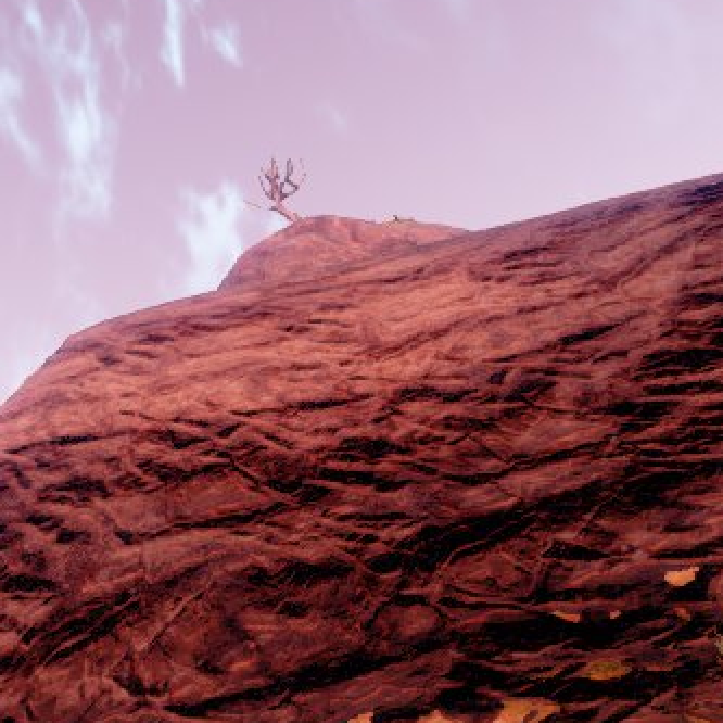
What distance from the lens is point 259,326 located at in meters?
11.1

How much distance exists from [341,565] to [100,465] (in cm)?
383

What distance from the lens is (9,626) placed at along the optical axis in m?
5.27

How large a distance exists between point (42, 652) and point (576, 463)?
4331 millimetres

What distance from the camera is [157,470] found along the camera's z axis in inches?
282

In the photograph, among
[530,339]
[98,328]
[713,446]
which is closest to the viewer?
[713,446]

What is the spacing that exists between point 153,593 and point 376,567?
5.82ft

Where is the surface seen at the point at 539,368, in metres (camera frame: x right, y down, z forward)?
(1.84, 0.11, 7.47)

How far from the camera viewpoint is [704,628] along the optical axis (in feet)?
10.5

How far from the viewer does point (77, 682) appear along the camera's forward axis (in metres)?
4.47

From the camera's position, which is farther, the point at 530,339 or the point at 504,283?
the point at 504,283

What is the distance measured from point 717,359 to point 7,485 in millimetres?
7419

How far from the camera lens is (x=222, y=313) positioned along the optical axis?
479 inches

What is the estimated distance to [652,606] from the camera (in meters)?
3.52

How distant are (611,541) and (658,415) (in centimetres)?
191

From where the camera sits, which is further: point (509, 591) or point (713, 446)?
point (713, 446)

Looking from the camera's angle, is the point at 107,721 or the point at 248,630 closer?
the point at 107,721

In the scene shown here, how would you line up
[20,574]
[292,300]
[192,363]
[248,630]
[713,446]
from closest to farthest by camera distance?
[248,630]
[713,446]
[20,574]
[192,363]
[292,300]

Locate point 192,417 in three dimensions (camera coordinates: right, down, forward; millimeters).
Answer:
(-2078, 715, 8285)

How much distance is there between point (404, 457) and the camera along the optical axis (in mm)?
6444

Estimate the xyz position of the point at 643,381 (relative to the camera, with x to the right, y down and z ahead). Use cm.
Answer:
(255, 21, 656)

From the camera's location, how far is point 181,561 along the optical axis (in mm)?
5434

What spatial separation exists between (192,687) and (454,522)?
217cm
